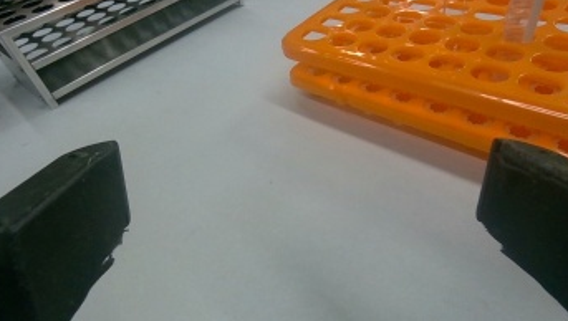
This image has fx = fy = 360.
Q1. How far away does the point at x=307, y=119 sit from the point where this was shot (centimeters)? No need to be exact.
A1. 26 centimeters

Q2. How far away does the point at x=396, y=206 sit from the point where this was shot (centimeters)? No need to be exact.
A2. 19 centimeters

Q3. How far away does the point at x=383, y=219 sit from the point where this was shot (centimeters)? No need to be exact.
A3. 19 centimeters

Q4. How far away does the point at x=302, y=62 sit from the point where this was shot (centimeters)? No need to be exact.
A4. 24 centimeters

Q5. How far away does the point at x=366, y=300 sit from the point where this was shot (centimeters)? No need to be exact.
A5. 16 centimeters

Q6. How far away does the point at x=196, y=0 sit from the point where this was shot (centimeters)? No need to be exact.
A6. 39 centimeters

